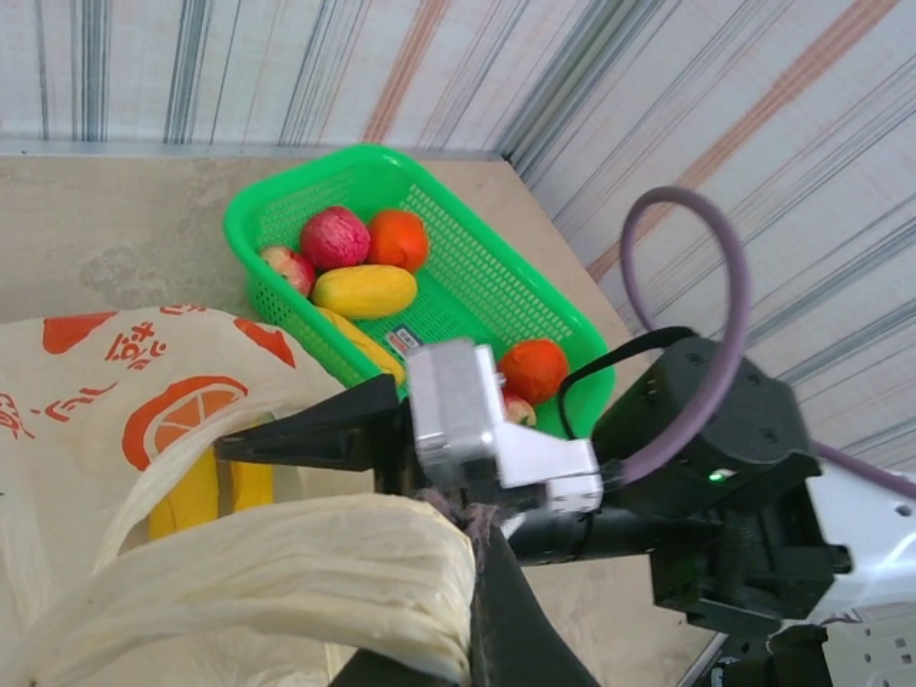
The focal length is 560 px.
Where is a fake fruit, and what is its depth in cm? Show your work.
Location: (365, 292)
Edge pixels: (364, 265), (364, 318)
Span in the image = 318 - 265 = 53 px
Physical span: about 5.3 cm
Depth = focal length * physical span / span in the image = 560 * 5.3 / 53 = 56.0 cm
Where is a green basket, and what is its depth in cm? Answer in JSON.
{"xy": [487, 286], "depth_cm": 64.7}
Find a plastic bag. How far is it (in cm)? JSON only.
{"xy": [86, 372], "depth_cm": 26.4}
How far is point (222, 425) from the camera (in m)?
0.236
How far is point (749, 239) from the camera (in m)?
0.746
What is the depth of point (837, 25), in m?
0.635
